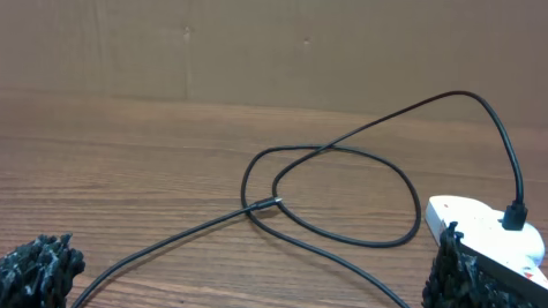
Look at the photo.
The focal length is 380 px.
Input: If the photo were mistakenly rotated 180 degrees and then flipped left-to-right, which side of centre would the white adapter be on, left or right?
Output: right
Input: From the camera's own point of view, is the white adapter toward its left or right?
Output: right
